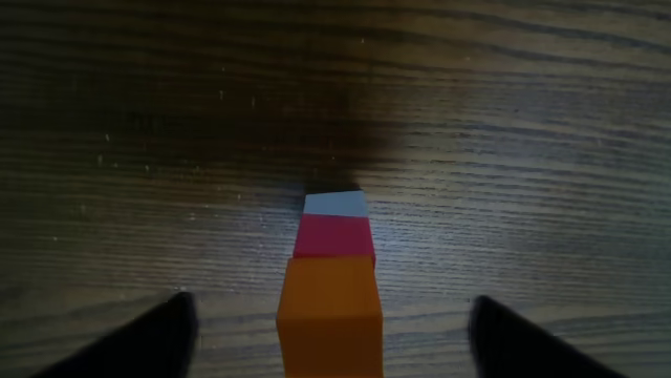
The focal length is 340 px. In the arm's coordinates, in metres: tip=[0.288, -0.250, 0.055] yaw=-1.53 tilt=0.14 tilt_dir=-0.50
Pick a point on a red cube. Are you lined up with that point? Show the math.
Red cube: pixel (334, 236)
Where the gripper would land: (328, 315)
Error right in the picture ~ 0.003 m
Error up in the picture ~ 0.013 m
Picture right, in the arm's axes = (cos(yaw), sin(yaw)) = (cos(-1.53), sin(-1.53)) = (0.041, -0.999)
Picture up, in the arm's axes = (-sin(yaw), cos(yaw)) = (0.999, 0.041)
Move = error right * picture right + error up * picture up = 0.003 * (0.041, -0.999) + 0.013 * (0.999, 0.041) = (0.013, -0.002) m
Goal = tip + move = (0.288, -0.250) + (0.013, -0.002) = (0.301, -0.252) m
Length of the move = sqrt(0.013**2 + (-0.002)**2) = 0.013 m
Lined up (within 0.02 m)? 0.013 < 0.02, so yes
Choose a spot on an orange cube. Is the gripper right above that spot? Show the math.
Orange cube: pixel (327, 321)
Where the gripper would land: (328, 315)
Error right in the picture ~ -0.001 m
Error up in the picture ~ 0.010 m
Picture right, in the arm's axes = (cos(yaw), sin(yaw)) = (cos(-1.53), sin(-1.53)) = (0.041, -0.999)
Picture up, in the arm's axes = (-sin(yaw), cos(yaw)) = (0.999, 0.041)
Move = error right * picture right + error up * picture up = -0.001 * (0.041, -0.999) + 0.010 * (0.999, 0.041) = (0.010, 0.001) m
Goal = tip + move = (0.288, -0.250) + (0.010, 0.001) = (0.298, -0.249) m
Length of the move = sqrt(0.010**2 + 0.001**2) = 0.010 m
Lined up (within 0.02 m)? 0.010 < 0.02, so yes
